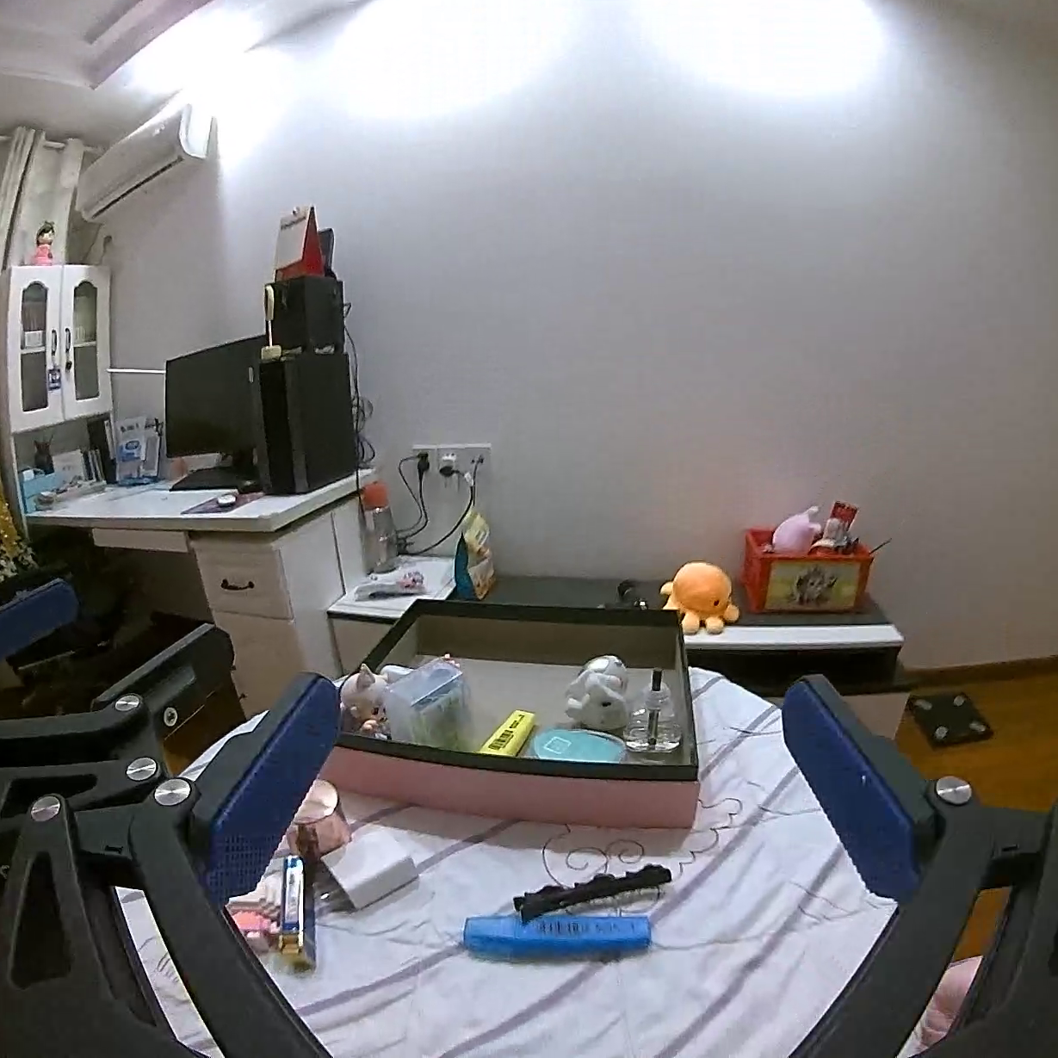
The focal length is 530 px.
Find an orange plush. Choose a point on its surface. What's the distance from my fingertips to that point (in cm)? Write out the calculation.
Where the fingertips would meet: pixel (562, 676), depth ≈ 12.9 cm
Orange plush: pixel (702, 594), depth ≈ 119.4 cm
Forward = object depth - fingertip depth = 119.4 - 12.9 = 106.5 cm
Right of the fingertips ≈ 33.5 cm
Down from the fingertips ≈ 11.3 cm
Distance = √(forward² + right² + down²) = √(106.5² + 33.5² + 11.3²) = 112.2 cm
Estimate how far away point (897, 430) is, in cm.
127.9
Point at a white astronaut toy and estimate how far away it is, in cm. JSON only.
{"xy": [601, 693], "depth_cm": 40.2}
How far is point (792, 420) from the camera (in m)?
1.327
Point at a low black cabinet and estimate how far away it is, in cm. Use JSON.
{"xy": [793, 628], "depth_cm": 116.9}
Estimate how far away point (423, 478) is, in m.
1.525
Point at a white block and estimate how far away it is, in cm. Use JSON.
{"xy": [375, 869], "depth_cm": 25.6}
